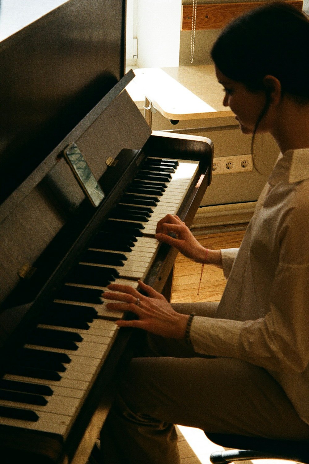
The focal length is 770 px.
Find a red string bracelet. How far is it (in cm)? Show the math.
Location: (202, 270)
Opposite edges: (197, 294), (207, 248)
Apparent size = sqrt((207 - 197)**2 + (294 - 248)**2) = 47 px
Real size ~ 10.8 cm
Depth = focal length * real size / apparent size = 770 * 10.8 / 47 = 176.9 cm
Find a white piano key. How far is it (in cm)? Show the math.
Location: (81, 331)
Opposite edges: (37, 325), (113, 334)
Apparent size = sqrt((113 - 37)**2 + (334 - 325)**2) = 77 px
Real size ~ 13.2 cm
Depth = focal length * real size / apparent size = 770 * 13.2 / 77 = 132.0 cm
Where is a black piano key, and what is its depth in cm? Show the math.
Location: (33, 372)
Opposite edges: (6, 369), (61, 377)
Apparent size = sqrt((61 - 6)**2 + (377 - 369)**2) = 56 px
Real size ~ 8.9 cm
Depth = focal length * real size / apparent size = 770 * 8.9 / 56 = 122.4 cm
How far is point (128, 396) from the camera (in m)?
1.437
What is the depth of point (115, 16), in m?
1.932
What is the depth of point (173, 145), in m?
2.009
